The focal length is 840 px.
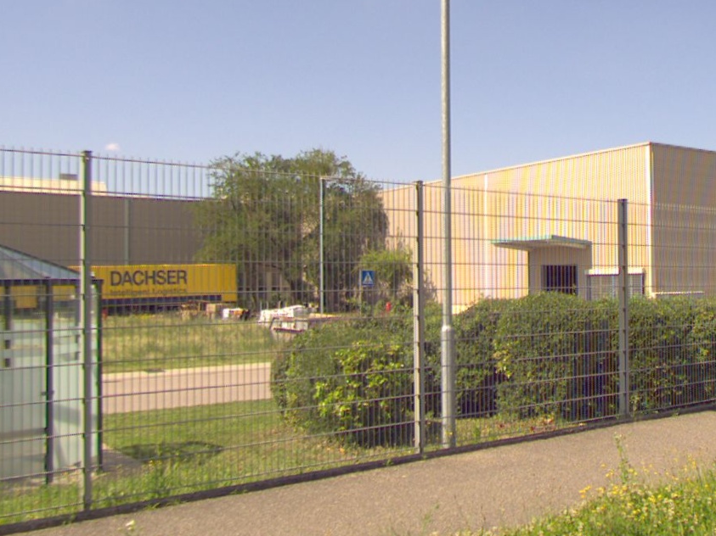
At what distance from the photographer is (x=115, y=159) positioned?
5.41 m

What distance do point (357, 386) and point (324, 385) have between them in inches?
17.7

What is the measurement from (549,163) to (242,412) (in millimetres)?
43245

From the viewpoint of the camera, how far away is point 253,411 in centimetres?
1557

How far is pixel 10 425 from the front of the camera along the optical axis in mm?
10012

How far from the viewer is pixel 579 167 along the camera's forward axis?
2071 inches

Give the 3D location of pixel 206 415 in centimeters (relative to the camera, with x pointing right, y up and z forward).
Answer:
(-259, -250, 1519)

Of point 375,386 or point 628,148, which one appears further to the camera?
point 628,148

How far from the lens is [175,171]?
556 centimetres

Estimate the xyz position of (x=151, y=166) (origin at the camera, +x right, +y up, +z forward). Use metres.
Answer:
(-1.26, 0.61, 5.42)

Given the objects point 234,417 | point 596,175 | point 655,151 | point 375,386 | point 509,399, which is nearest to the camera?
point 375,386

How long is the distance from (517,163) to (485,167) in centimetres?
350

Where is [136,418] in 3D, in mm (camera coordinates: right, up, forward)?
(-3868, -2571, 15545)

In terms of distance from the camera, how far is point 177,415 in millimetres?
15524

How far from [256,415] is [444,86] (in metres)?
9.18

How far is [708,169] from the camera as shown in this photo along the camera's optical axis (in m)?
50.5

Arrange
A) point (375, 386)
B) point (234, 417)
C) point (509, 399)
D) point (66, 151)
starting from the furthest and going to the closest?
point (234, 417) > point (509, 399) > point (375, 386) > point (66, 151)

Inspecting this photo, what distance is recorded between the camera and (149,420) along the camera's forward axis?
15.2m

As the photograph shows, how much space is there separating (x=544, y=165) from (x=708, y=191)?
1086 centimetres

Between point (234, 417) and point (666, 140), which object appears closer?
point (234, 417)

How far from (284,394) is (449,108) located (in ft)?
16.0

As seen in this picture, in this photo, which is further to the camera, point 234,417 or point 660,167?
point 660,167

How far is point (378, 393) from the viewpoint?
9.16 meters
